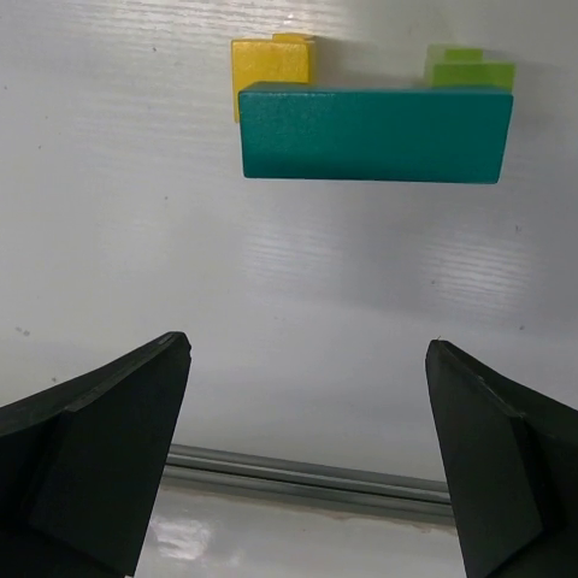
Operator: Would a robot that believes the wood block tower is further left than the yellow post at 266,63 in this view be mistaken?
Robot: yes
Operator: Would the lime-green post at 469,66 survive a crop that discards everything to the right of the gripper?
Robot: no
Operator: If you widened the canvas to add room next to the lime-green post at 469,66 on the side away from the wood block tower, which edge would you extend, left or right?
Robot: right
